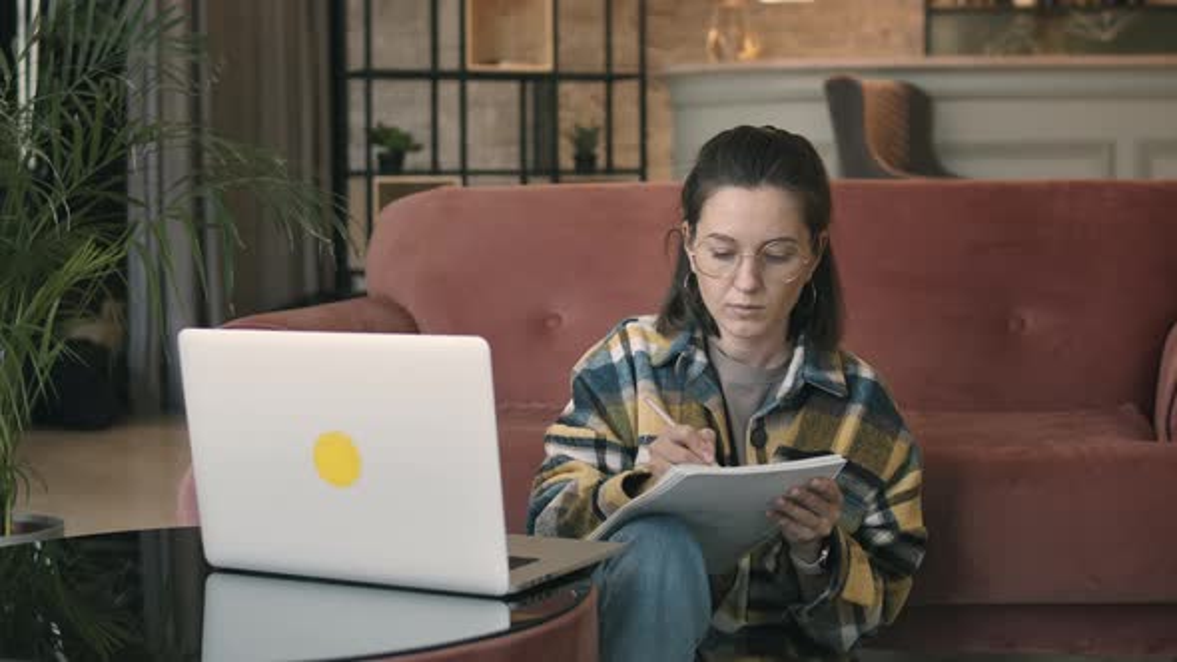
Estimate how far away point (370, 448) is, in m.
1.554
